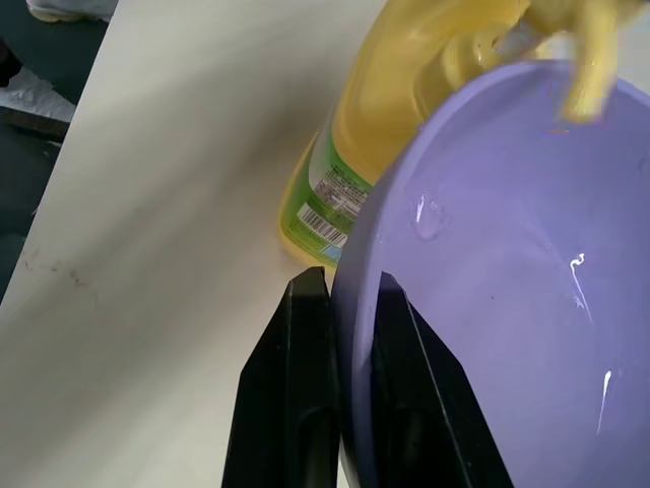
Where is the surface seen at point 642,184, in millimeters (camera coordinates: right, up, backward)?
(108, 20, -133)

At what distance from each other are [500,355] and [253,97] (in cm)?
22.0

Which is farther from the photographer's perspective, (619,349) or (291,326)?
(619,349)

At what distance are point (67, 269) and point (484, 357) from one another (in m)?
0.21

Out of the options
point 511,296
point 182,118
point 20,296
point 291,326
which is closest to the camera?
point 291,326

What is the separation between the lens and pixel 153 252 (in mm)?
229

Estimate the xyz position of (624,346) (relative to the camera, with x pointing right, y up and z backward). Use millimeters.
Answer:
(115, -39, -149)

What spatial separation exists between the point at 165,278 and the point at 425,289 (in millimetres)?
159

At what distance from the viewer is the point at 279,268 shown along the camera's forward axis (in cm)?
24.7

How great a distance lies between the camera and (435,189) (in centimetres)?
11.9

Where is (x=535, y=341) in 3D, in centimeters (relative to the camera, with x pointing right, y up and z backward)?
(7.5, -3.4, -13.9)

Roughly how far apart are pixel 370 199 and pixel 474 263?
69mm

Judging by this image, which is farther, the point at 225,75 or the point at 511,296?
the point at 225,75

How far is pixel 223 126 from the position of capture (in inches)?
10.16

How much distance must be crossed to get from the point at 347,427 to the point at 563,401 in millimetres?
114

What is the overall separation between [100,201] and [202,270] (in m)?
0.07

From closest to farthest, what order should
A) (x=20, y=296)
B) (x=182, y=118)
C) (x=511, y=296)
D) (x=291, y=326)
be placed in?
(x=291, y=326)
(x=511, y=296)
(x=20, y=296)
(x=182, y=118)

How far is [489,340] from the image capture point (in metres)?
0.13

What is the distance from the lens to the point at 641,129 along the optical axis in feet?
0.36

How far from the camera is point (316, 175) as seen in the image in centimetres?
16.5

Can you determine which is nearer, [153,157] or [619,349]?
[619,349]

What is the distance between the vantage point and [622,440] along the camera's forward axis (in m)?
0.14

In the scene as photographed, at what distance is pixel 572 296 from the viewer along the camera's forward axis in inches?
5.75
